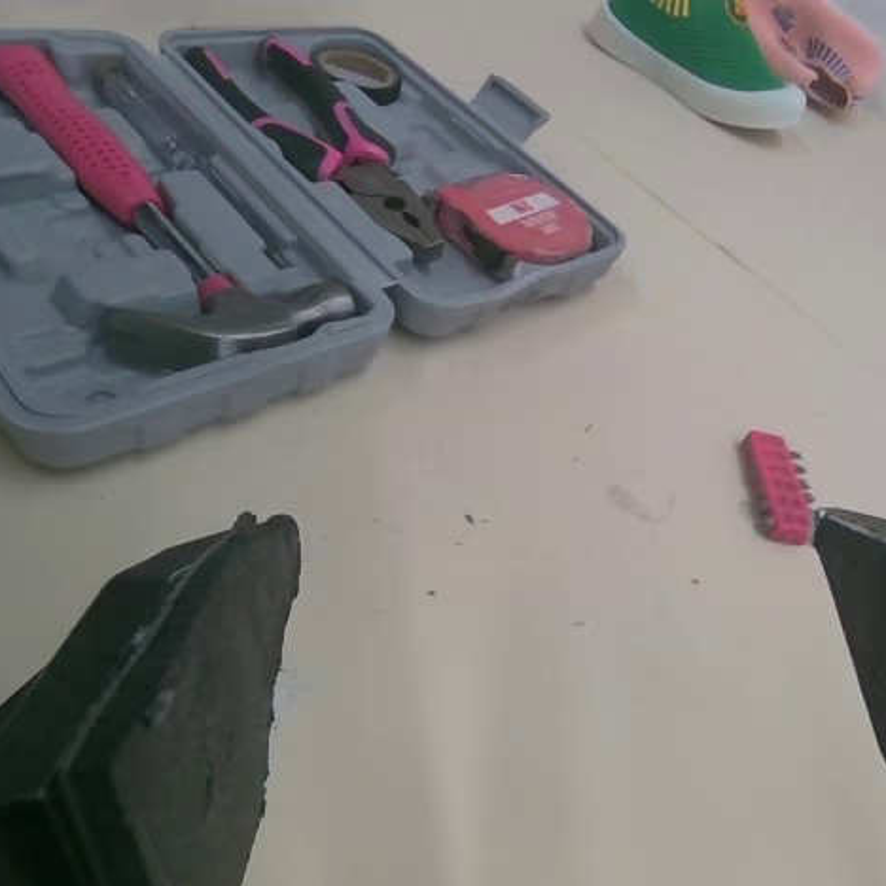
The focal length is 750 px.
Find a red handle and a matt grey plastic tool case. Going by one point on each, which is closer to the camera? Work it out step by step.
Red handle: at (112, 178), depth ≈ 24.4 cm
Matt grey plastic tool case: at (14, 264), depth ≈ 21.2 cm
Comparison: 21.2 < 24.4
Closer to the camera: matt grey plastic tool case
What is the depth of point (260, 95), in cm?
31.4
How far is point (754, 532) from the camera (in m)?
0.26
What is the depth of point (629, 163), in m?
0.42
